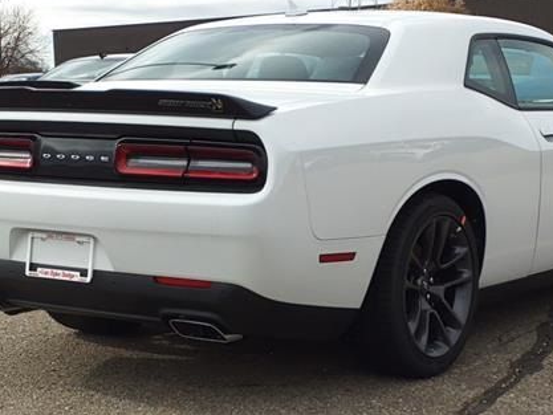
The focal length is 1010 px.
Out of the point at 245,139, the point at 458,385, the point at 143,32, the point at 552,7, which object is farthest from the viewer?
the point at 143,32

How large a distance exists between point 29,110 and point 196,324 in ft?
3.45

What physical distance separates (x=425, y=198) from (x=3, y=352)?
219 cm

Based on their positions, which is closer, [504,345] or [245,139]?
[245,139]

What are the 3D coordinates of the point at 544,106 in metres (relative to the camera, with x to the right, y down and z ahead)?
(1.28, -0.48, 4.80)

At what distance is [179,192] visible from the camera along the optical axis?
353cm

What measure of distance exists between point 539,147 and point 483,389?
121cm

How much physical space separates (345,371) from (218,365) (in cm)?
58

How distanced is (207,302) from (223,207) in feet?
1.19

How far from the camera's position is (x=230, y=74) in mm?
4382

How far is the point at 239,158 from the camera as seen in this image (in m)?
3.48

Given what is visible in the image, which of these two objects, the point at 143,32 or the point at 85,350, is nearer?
the point at 85,350

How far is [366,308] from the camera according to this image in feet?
12.7

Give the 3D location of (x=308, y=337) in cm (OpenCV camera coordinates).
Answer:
(12, 49, 377)

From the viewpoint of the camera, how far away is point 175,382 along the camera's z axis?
425 centimetres

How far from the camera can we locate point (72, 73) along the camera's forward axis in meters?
12.5

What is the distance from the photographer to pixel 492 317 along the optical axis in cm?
517

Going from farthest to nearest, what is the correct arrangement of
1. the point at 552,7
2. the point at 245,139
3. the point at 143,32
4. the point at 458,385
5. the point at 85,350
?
the point at 143,32 > the point at 552,7 > the point at 85,350 > the point at 458,385 > the point at 245,139

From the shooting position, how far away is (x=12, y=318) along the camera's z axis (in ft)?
17.9

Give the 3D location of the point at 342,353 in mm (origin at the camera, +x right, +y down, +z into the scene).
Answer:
(302, 665, 4562)

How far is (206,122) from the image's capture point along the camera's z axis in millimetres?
3502

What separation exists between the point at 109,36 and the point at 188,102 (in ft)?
220

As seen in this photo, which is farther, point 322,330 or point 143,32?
point 143,32
